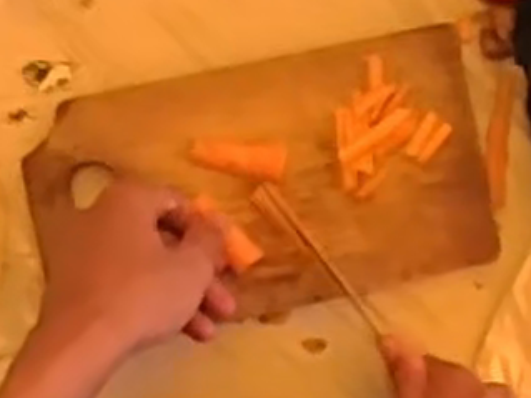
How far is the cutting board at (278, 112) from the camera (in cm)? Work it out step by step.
Edges: (36, 238), (483, 150)
Actual span ≈ 24.5 cm
Apparent span = √((483 - 36)² + (238 - 150)²) = 456 px
Focal length ≈ 1230 px
Depth = focal length × actual span / apparent span = 1230 × 24.5 / 456 = 66.1 cm
